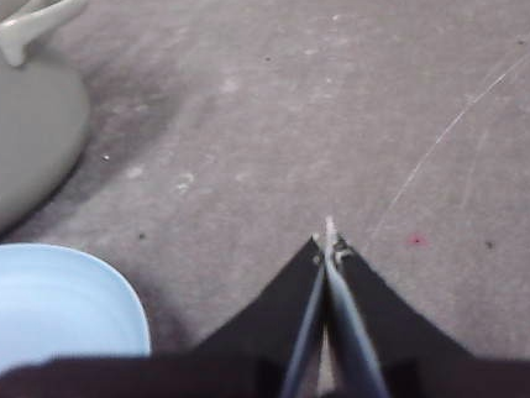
three-part TCP move to the light-blue plate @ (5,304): left by 16.3 cm; down by 10.7 cm; forward by 11.9 cm
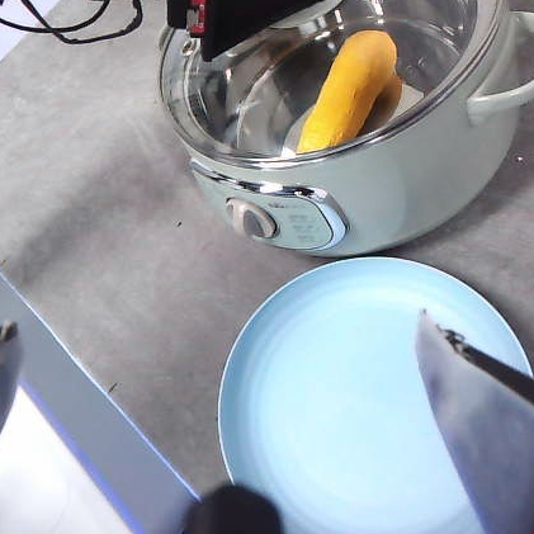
three-part TCP move to the light-blue plate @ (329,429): right by 7.0 cm; down by 19.1 cm; forward by 19.1 cm
